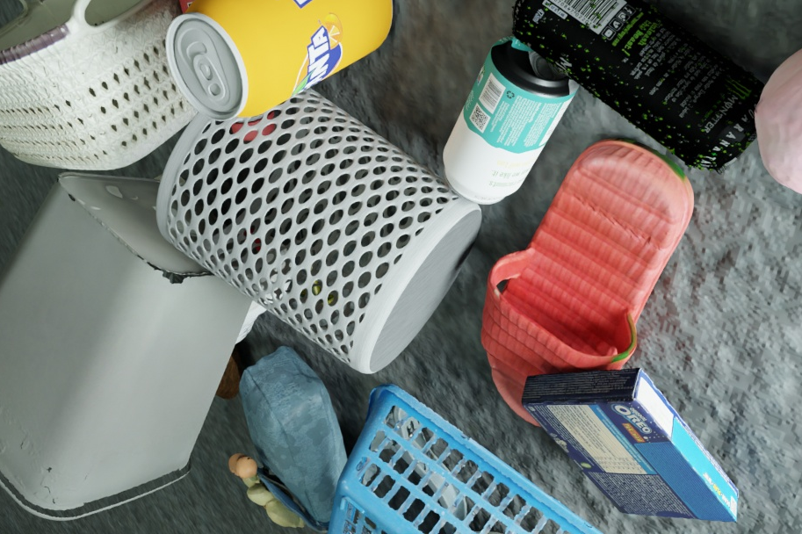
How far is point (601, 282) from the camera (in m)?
0.506
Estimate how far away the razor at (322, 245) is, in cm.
72.4
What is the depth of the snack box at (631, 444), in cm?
53.6
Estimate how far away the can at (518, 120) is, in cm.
49.4
